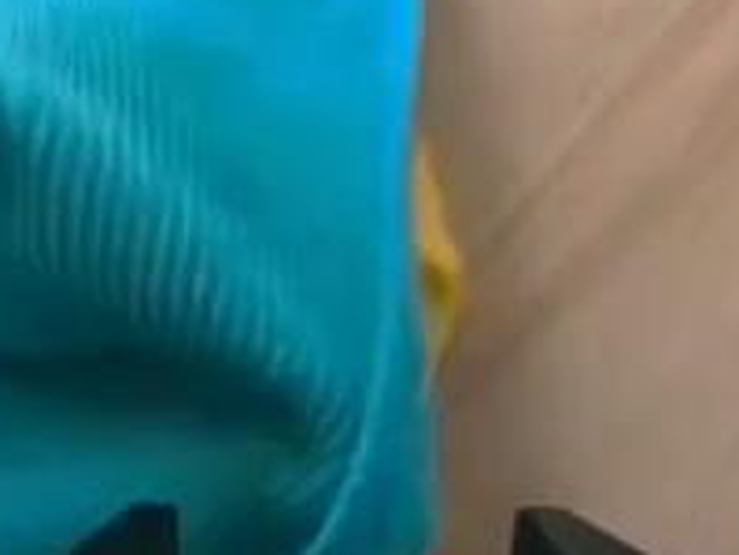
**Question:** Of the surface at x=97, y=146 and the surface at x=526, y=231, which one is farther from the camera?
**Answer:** the surface at x=526, y=231

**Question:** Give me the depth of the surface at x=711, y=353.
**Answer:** about 139 mm

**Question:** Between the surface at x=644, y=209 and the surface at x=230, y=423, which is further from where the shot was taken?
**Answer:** the surface at x=644, y=209

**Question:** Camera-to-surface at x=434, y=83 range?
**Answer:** about 150 mm

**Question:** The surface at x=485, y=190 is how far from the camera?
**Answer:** about 146 mm

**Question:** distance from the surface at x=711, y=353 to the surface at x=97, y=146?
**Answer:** about 72 mm

